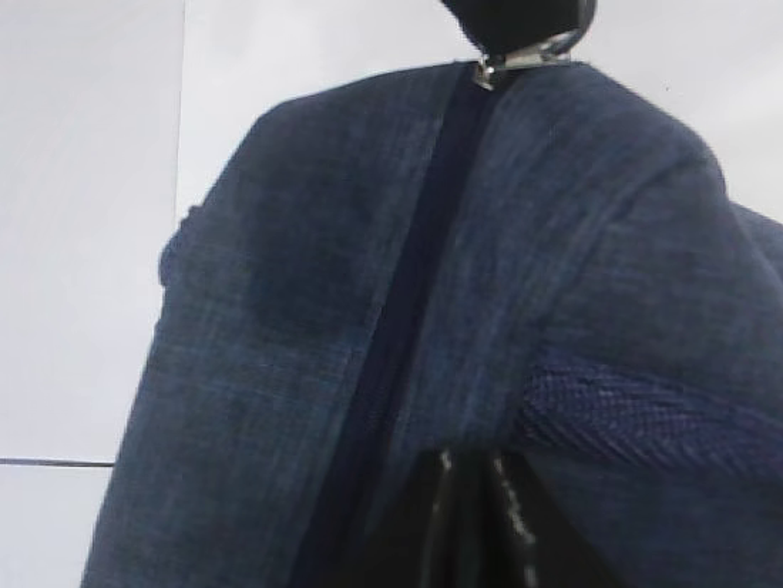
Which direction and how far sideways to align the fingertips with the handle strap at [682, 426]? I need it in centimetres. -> right by 3.8 cm
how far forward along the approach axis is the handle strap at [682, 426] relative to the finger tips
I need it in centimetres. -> 1.3 cm
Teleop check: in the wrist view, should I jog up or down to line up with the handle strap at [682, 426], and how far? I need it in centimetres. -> up by 1.2 cm
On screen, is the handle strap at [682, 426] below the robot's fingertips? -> no
